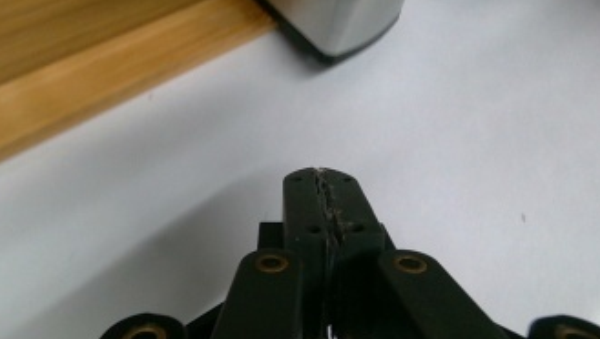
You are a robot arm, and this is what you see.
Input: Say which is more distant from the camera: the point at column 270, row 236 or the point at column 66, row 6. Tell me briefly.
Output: The point at column 66, row 6.
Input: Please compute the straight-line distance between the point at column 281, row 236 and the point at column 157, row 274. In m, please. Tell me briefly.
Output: Around 0.064 m, point to point.
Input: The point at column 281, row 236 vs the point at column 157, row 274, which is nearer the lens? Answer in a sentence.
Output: The point at column 281, row 236 is closer to the camera.
